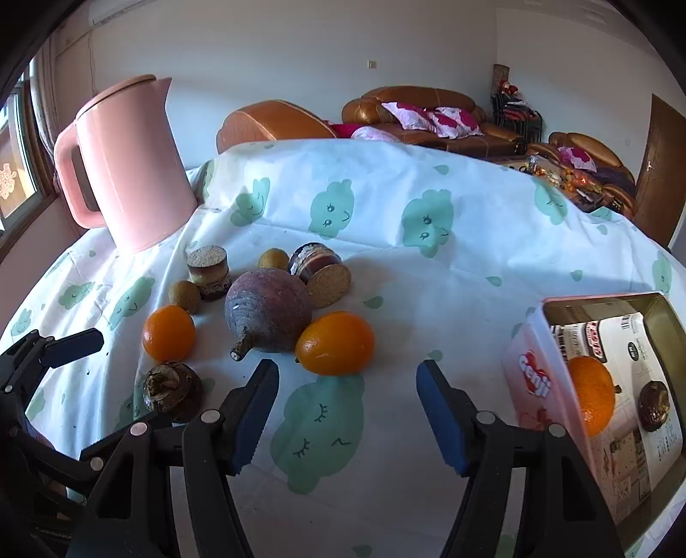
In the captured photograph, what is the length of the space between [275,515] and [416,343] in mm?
123

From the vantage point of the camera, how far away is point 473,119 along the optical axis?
87.65 inches

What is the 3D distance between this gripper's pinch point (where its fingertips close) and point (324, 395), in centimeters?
2.0

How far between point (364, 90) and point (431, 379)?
112.31 inches

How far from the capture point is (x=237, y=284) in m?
0.14

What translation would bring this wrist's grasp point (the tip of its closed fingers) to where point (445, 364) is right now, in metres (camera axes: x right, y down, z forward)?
(0.056, 0.002, 0.010)

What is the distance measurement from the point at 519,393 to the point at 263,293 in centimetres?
14.7

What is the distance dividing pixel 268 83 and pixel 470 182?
2.31m

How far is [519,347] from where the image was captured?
12.0 centimetres

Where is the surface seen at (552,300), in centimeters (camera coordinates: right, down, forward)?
(11.0, 0.3, 10.9)

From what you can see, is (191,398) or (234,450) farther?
(191,398)

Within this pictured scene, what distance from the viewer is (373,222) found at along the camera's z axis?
22.3 cm

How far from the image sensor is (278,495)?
9.4cm

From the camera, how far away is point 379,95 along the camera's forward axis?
1969mm

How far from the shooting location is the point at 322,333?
12.8 cm

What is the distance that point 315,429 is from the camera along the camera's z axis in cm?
11.9

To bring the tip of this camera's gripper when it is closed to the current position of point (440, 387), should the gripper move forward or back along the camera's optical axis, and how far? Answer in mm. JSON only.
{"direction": "back", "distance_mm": 41}

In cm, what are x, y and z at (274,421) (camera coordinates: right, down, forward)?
(-3.7, 6.5, 12.3)

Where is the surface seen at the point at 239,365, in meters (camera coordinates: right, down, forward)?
(-0.065, 0.042, 0.147)

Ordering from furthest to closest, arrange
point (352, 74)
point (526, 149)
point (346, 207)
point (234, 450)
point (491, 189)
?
point (526, 149) → point (352, 74) → point (346, 207) → point (491, 189) → point (234, 450)

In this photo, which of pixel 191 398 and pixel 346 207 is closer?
pixel 191 398

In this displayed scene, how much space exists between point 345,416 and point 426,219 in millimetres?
166

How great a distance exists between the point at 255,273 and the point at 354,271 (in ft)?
0.26

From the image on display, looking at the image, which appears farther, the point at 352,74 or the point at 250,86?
the point at 352,74

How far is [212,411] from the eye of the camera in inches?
2.83

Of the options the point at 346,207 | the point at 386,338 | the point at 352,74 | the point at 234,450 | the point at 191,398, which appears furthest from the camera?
the point at 352,74

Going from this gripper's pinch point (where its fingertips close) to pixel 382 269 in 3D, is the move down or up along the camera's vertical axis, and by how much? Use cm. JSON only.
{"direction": "up", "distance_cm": 5.6}
